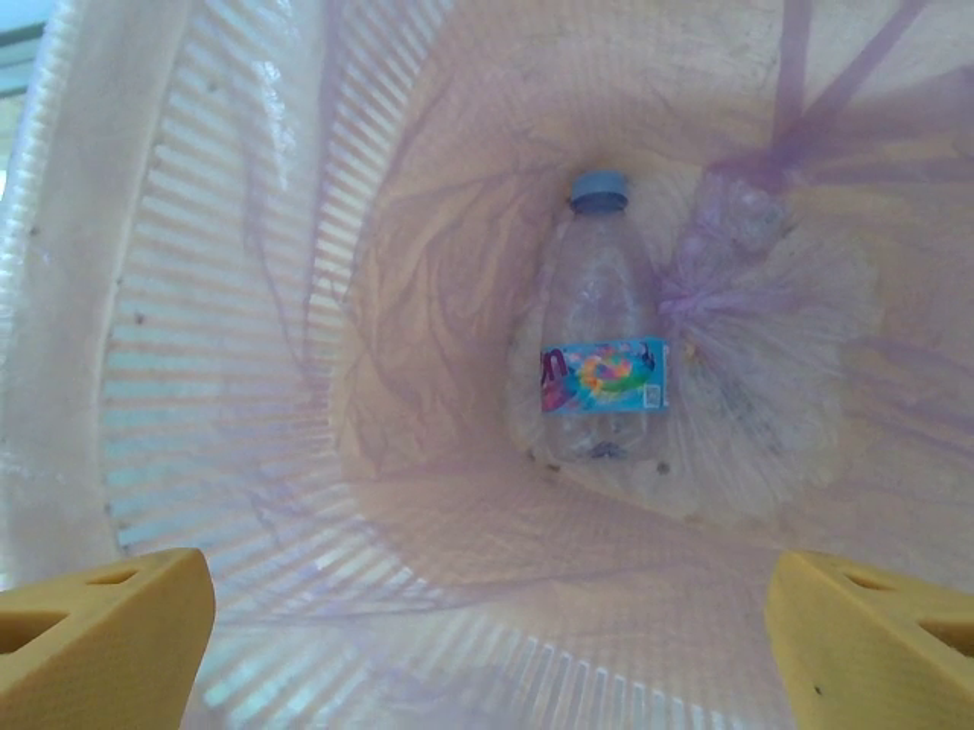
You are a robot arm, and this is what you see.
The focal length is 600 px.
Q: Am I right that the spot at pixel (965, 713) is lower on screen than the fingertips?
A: Yes.
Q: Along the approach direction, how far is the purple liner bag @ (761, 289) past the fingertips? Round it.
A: 26 cm ahead.
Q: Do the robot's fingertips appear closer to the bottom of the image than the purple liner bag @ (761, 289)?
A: Yes.
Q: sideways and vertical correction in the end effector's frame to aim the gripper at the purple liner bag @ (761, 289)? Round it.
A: Move the gripper 16 cm to the right and 5 cm down.
